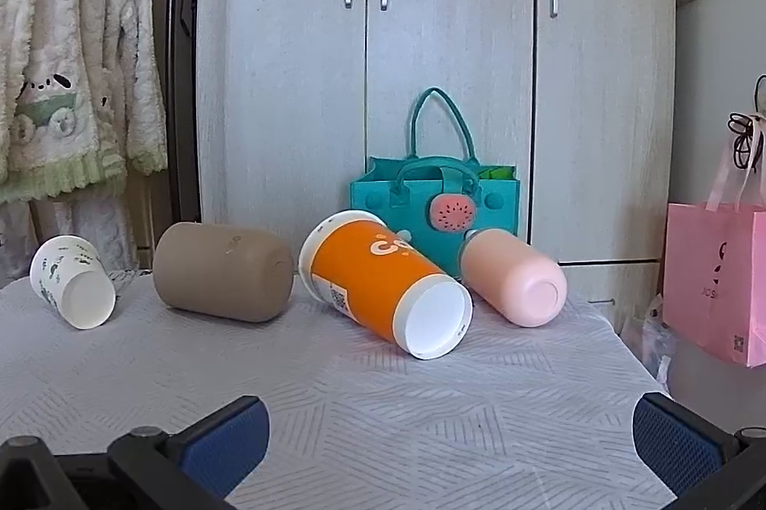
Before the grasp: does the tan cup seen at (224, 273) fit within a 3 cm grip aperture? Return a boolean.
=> False
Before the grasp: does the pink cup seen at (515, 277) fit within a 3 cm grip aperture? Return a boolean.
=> False
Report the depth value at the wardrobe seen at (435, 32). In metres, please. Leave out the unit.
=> 1.080
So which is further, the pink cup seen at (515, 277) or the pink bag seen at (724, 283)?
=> pink bag
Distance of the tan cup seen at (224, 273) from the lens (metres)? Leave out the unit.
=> 0.413
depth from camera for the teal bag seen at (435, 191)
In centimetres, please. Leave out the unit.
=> 96.7
